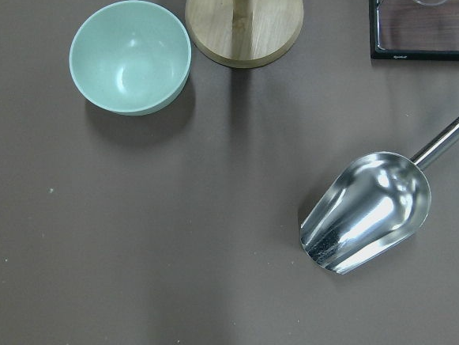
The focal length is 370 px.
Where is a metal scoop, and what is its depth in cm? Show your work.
Pixel: (376, 204)
Endpoints: (377, 152), (421, 223)
Span in pixels = √((421 − 377)² + (223 − 152)²) = 84 px
Actual span ≈ 8.8 cm
Distance from the camera = focal length × actual span ÷ span in pixels = 370 × 8.8 ÷ 84 = 38.8 cm
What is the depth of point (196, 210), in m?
0.430
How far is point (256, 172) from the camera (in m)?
0.438
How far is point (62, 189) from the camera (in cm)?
43.5
